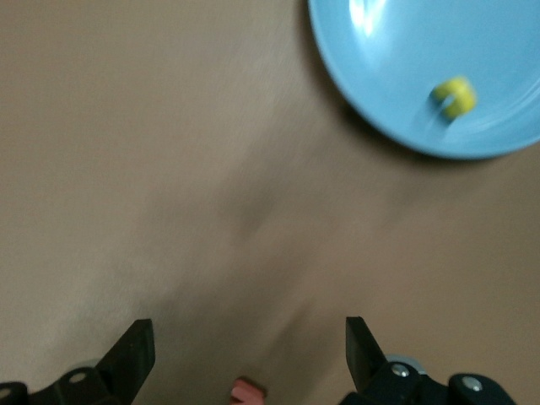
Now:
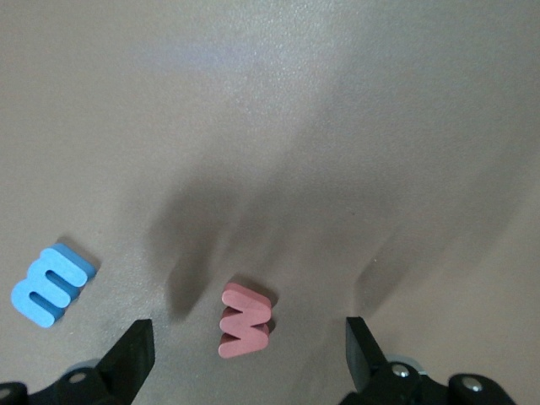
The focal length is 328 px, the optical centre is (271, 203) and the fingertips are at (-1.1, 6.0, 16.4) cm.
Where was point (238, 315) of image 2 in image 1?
[241, 403]
